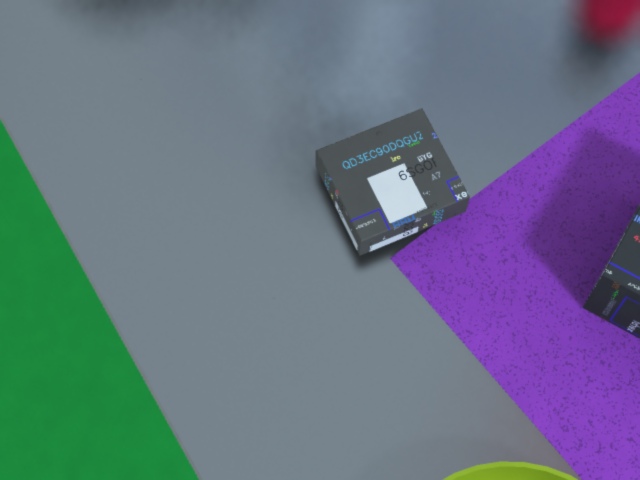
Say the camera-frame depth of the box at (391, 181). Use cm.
84.1cm
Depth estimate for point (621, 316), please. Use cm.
81.1cm
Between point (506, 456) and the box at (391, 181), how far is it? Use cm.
20.0cm
